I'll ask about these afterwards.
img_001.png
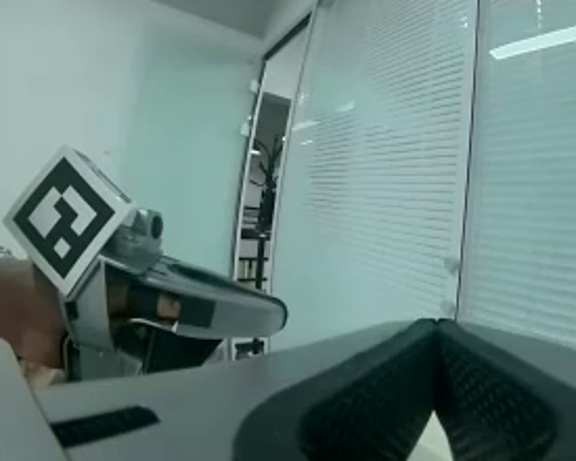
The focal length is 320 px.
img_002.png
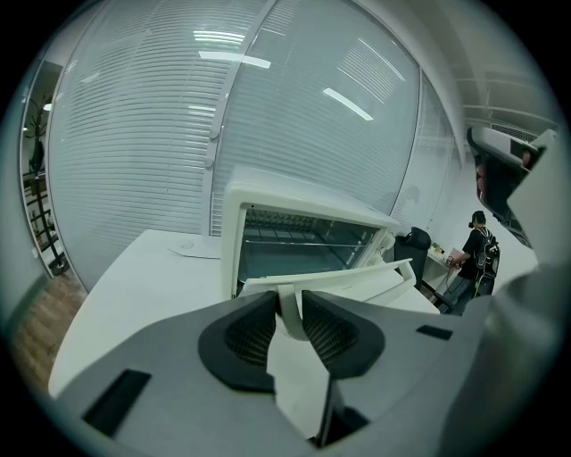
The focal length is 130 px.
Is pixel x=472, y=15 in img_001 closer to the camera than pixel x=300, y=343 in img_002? no
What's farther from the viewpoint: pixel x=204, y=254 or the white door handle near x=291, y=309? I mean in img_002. pixel x=204, y=254
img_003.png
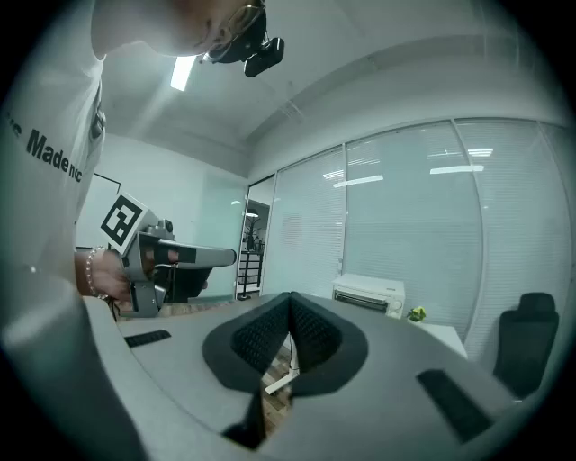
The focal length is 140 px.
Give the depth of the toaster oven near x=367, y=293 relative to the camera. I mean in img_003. about 594 mm
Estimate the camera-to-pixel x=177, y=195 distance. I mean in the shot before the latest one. about 390 mm
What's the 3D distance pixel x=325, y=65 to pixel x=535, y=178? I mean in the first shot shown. about 1059 mm
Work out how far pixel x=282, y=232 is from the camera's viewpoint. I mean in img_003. about 1637 mm
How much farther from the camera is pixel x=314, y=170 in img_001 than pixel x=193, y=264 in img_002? 894 mm
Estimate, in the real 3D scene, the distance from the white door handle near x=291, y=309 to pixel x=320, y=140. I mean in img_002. about 562 mm
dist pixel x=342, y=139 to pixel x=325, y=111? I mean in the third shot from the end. about 203 mm
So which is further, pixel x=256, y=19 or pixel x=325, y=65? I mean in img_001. pixel x=256, y=19
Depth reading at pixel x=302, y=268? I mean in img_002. about 329 mm
